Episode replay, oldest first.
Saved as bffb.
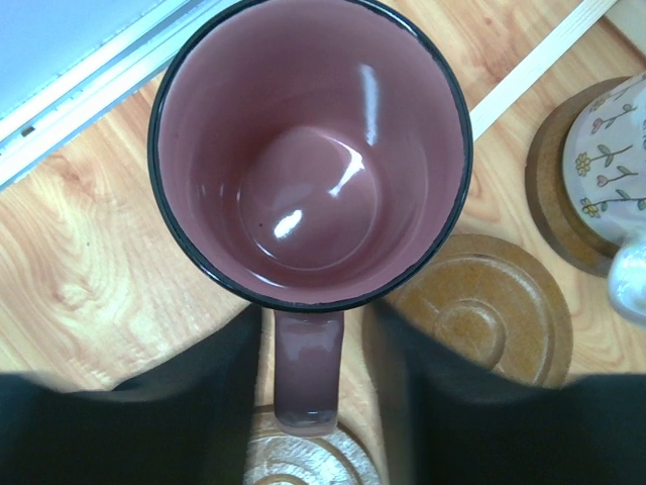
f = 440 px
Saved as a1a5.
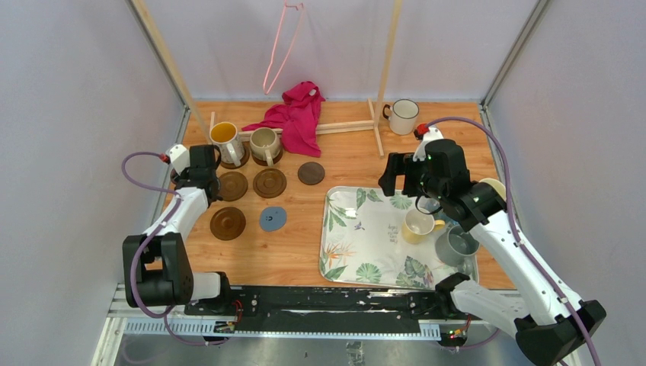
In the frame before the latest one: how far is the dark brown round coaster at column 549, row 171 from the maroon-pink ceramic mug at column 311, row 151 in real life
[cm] roughly 15.4 centimetres
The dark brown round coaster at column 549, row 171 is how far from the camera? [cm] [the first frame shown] roughly 23.1 centimetres
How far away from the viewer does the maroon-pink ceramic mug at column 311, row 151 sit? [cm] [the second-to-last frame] roughly 14.1 centimetres
